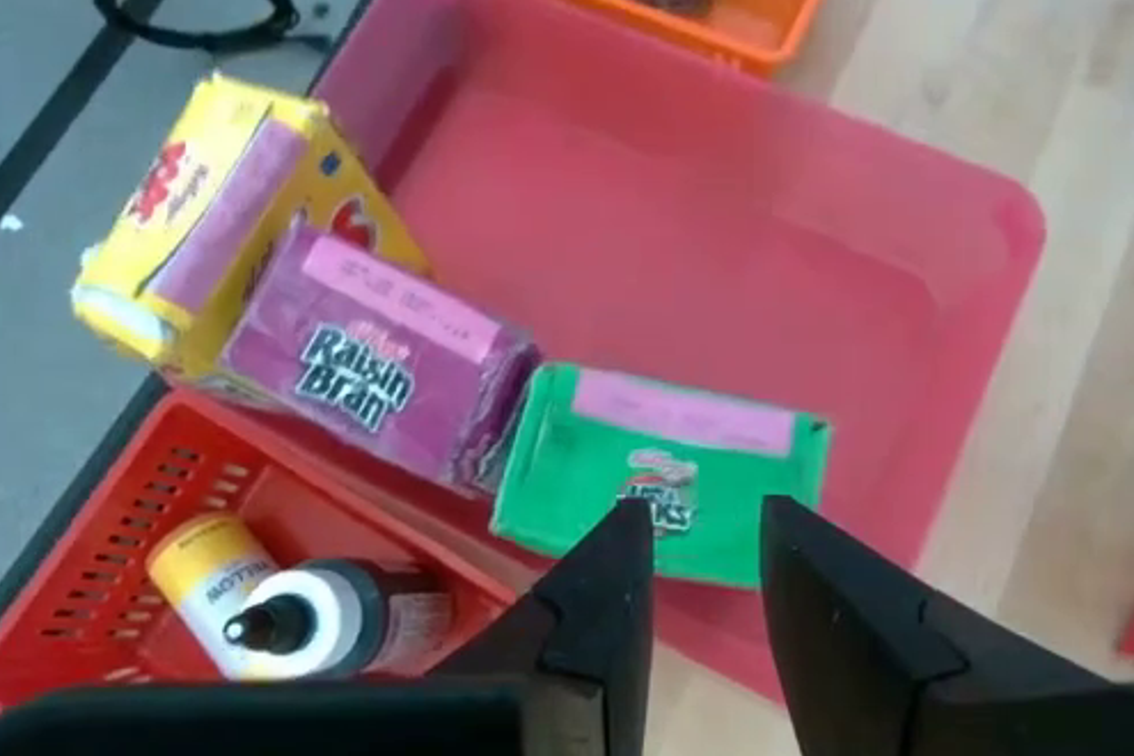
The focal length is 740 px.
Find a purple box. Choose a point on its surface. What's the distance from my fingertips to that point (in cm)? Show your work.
Where the fingertips would meet: pixel (700, 521), depth ≈ 11.0 cm
Purple box: pixel (363, 372), depth ≈ 18.1 cm
Forward = object depth − fingertip depth = 18.1 − 11.0 = 7.1 cm
Right of the fingertips ≈ -7.6 cm
Down from the fingertips ≈ -2.4 cm
Distance = √(forward² + right² + down²) = √(7.1² + (-7.6)² + (-2.4)²) = 10.7 cm
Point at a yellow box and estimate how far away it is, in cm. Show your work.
Position in the image: (216, 211)
Edges: (72, 294), (355, 157)
Apparent size = √((355 − 72)² + (294 − 157)²) = 314 px
Real size ≈ 8.0 cm
Depth = focal length × real size ÷ apparent size = 740 × 8.0 ÷ 314 = 18.9 cm
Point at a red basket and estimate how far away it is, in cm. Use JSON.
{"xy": [147, 592], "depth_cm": 27.2}
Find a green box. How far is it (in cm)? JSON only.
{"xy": [660, 463], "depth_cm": 17.4}
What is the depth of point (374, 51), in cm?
28.0
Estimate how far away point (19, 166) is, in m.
1.27
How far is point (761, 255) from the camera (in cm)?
31.2
